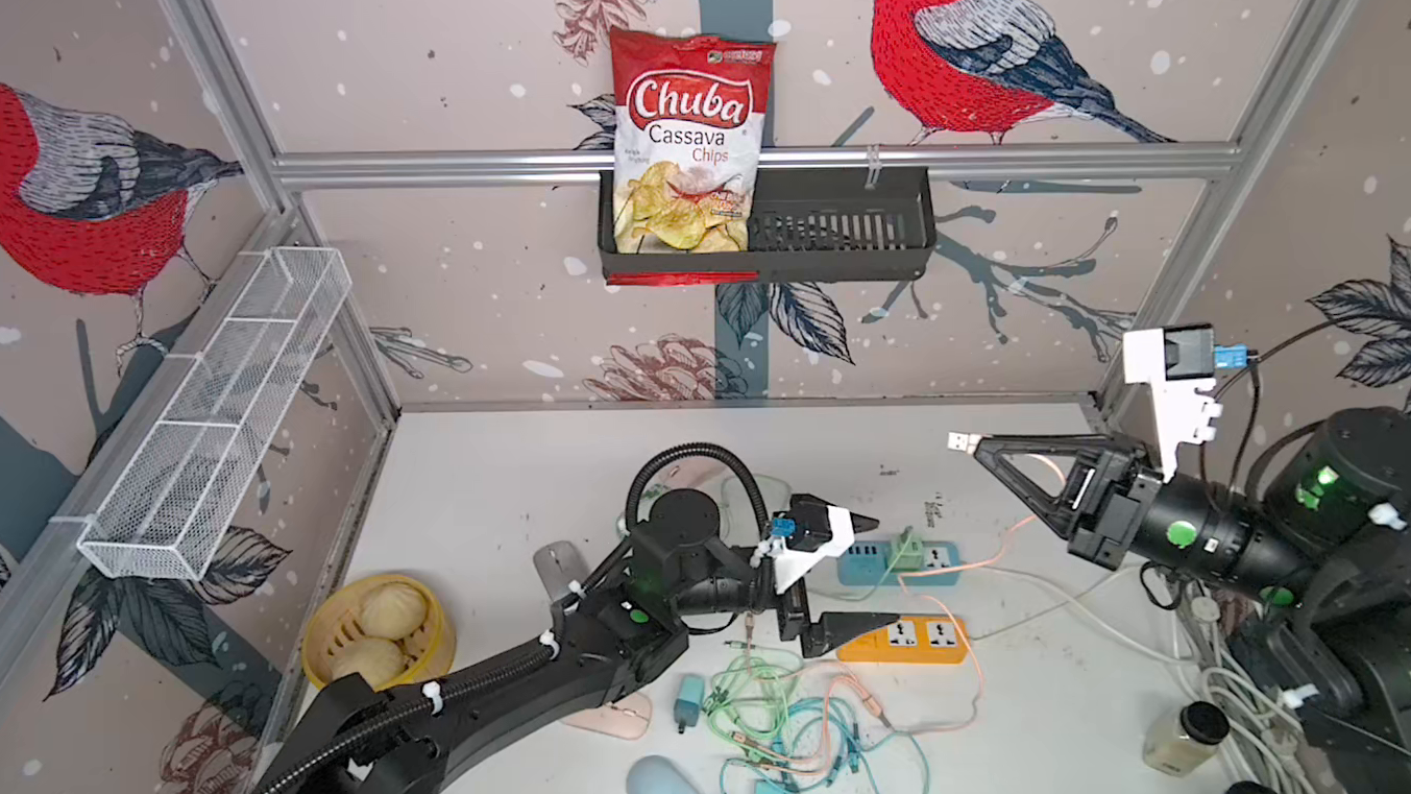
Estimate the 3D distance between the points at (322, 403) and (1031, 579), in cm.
102.6
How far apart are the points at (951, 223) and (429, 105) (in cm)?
68.9
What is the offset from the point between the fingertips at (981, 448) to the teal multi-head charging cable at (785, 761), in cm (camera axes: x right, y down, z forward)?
-9.8, 34.3, 34.2
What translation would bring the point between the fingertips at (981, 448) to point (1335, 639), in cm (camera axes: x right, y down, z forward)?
14.2, 10.2, -11.8
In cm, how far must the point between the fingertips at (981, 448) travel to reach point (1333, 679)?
22.0
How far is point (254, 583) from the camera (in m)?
0.943
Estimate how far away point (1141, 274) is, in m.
1.097
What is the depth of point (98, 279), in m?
0.717
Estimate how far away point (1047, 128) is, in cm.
94.6
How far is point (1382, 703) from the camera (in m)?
0.375
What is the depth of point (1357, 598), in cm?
40.9
